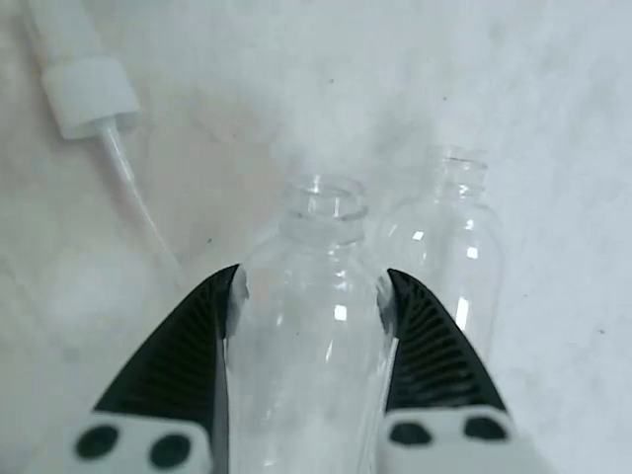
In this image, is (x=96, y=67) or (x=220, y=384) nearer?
(x=220, y=384)

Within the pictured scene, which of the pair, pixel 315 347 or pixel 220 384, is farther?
pixel 315 347

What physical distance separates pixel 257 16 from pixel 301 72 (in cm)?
2.3

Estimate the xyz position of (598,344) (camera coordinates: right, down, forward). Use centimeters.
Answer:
(10.9, 4.2, 17.8)

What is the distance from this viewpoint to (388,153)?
0.523ft

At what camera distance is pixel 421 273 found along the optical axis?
0.550 feet

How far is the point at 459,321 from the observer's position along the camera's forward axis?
17.1 cm

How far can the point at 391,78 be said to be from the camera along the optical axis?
0.512 ft

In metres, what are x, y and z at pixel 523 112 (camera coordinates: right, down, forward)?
(0.072, -0.045, 0.162)

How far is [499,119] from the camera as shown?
16.2cm

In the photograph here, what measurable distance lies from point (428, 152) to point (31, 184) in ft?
0.448

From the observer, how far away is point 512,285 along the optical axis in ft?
0.560

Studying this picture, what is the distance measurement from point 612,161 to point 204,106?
151 millimetres

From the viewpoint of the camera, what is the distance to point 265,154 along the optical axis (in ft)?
0.509

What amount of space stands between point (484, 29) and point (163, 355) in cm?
14.7

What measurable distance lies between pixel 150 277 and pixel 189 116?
58 mm

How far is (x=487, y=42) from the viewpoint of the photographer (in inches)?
6.21

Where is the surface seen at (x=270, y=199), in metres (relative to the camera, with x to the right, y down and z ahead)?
(-0.020, -0.013, 0.157)

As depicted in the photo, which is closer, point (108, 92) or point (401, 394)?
point (401, 394)

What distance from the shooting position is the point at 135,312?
15.8 centimetres

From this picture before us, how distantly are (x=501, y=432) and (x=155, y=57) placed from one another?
0.478 feet
